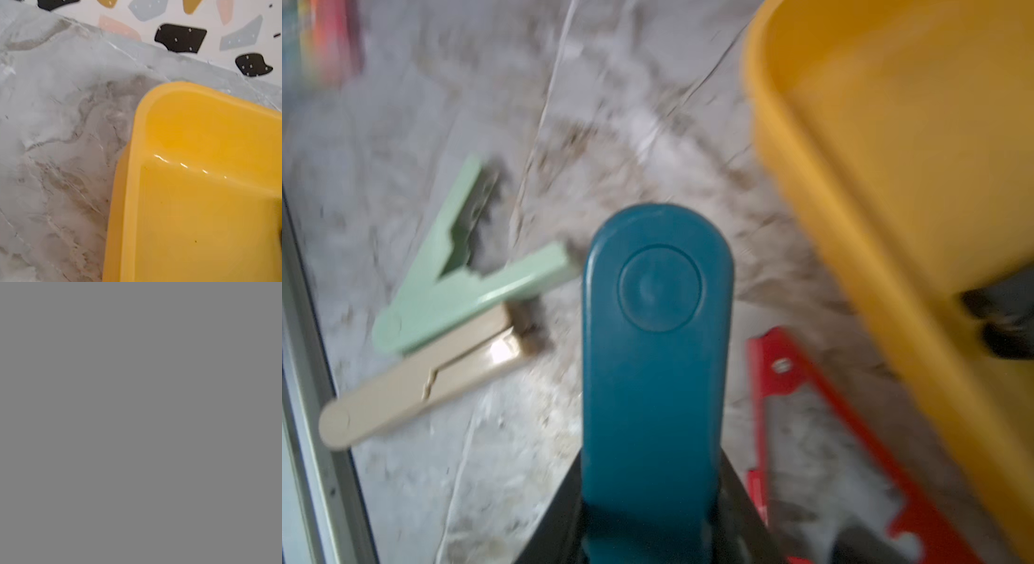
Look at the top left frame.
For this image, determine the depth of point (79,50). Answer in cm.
The depth is 34.4 cm.

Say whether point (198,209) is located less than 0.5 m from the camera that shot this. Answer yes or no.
Yes

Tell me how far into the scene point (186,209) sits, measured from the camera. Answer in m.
Looks like 0.295 m.

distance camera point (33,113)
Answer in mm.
About 278 mm from the camera.

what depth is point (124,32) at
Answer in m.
That's 0.392 m.

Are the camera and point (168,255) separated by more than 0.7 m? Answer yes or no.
No

